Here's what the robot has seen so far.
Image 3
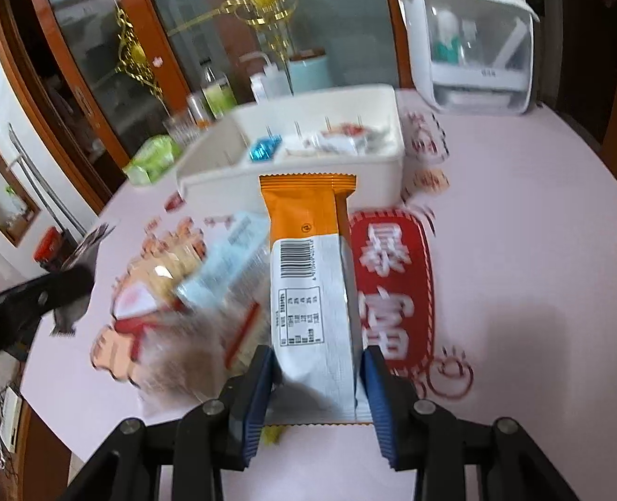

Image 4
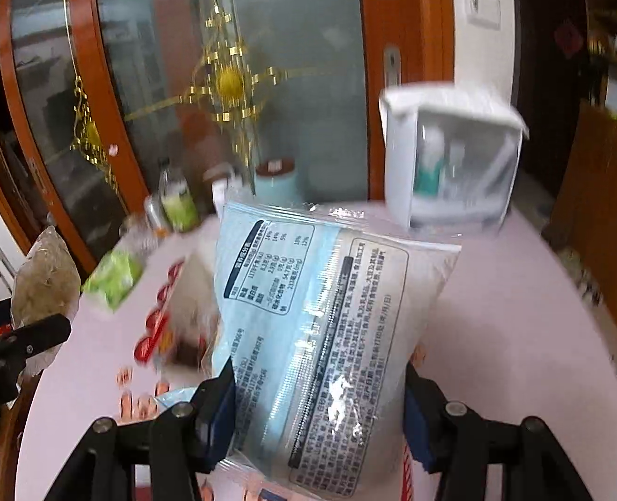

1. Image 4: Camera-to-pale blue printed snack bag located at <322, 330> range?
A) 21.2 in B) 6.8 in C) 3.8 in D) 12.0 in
C)
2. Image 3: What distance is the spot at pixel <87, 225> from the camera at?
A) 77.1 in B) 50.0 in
B)
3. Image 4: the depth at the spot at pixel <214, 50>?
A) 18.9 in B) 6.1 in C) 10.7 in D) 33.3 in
A)
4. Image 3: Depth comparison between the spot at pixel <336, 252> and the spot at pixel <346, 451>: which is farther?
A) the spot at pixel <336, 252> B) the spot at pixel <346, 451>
B)
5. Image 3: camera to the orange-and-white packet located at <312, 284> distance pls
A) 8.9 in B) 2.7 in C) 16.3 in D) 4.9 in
D)
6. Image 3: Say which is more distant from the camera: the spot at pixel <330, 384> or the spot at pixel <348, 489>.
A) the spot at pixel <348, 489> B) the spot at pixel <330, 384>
A)
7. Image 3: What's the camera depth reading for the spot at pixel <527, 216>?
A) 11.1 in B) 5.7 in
A)
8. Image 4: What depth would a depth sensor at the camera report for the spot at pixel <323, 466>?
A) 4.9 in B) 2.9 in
B)
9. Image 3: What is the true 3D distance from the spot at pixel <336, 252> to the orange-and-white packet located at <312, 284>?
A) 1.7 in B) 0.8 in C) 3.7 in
B)
